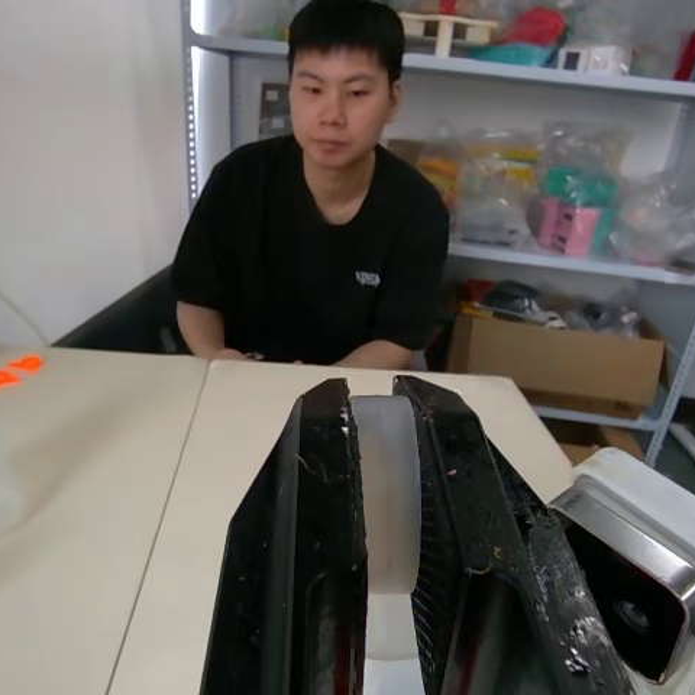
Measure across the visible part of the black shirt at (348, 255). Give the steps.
Actual span ≈ 45.2 cm
Endpoints: (182, 237), (441, 266)
Span in the image = √((441 − 182)² + (266 − 237)²) = 261 px
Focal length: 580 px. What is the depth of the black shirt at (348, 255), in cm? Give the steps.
Depth = focal length × actual span ÷ span in the image = 580 × 45.2 ÷ 261 = 100.4 cm
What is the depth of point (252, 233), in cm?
95.6
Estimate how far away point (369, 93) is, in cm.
82.0
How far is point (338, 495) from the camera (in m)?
0.07
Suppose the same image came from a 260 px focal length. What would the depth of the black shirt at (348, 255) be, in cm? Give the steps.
Depth = focal length × actual span ÷ span in the image = 260 × 45.2 ÷ 261 = 45.0 cm
